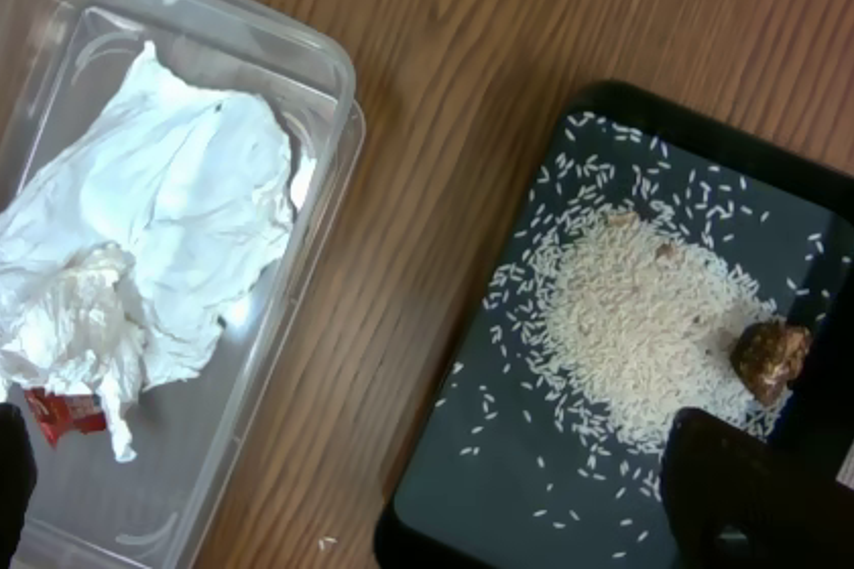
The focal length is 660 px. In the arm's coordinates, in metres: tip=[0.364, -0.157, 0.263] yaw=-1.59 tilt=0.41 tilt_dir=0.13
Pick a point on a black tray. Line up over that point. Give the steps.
Black tray: pixel (460, 521)
Spot straight below the gripper: (379, 252)
Gap right in the image: about 0.046 m
Gap up in the image: about -0.148 m
Image right, in the arm's axes = (cos(yaw), sin(yaw)) = (cos(-1.59), sin(-1.59)) = (-0.019, -1.000)
Image up, in the arm's axes = (-sin(yaw), cos(yaw)) = (1.000, -0.019)
Move = gap right * image right + gap up * image up = 0.046 * (-0.019, -1.000) + (-0.148) * (1.000, -0.019) = (-0.149, -0.043) m
Target = tip + move = (0.364, -0.157) + (-0.149, -0.043) = (0.215, -0.200) m
Distance to move = sqrt((-0.149)^2 + (-0.043)^2) = 0.155 m
Lined up before moving (within 0.02 m)? 0.155 >= 0.02, so no
